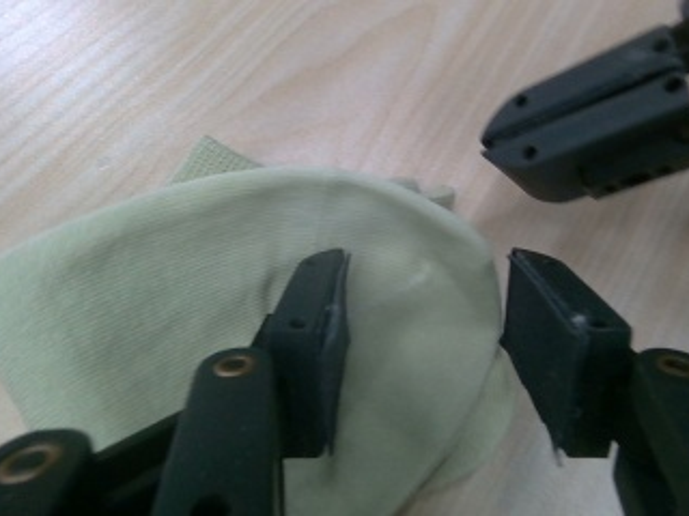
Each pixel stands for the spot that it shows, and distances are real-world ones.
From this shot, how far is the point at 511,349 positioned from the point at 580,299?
0.92 inches

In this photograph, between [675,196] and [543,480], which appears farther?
[675,196]

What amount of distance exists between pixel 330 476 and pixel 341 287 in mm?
38

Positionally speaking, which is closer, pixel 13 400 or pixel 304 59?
pixel 13 400

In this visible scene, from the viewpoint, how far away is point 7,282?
92mm

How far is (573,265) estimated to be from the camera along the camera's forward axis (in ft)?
0.41

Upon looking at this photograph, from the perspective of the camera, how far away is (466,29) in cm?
15.2

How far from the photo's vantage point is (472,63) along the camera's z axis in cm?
14.7

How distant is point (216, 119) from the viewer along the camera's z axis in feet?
0.45

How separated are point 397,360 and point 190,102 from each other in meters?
0.10

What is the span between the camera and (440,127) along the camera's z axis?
0.14 metres

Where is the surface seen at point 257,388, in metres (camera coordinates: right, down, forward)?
(-0.011, 0.017, 0.063)

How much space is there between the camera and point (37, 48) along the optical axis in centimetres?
14.6

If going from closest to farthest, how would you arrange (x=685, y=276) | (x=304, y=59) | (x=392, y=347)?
1. (x=392, y=347)
2. (x=685, y=276)
3. (x=304, y=59)

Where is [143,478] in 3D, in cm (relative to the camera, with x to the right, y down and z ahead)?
(-2.7, 2.9, 6.4)

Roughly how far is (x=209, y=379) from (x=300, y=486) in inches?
1.54

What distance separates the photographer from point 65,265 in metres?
0.09

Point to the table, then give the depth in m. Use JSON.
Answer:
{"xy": [85, 87], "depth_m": 0.142}
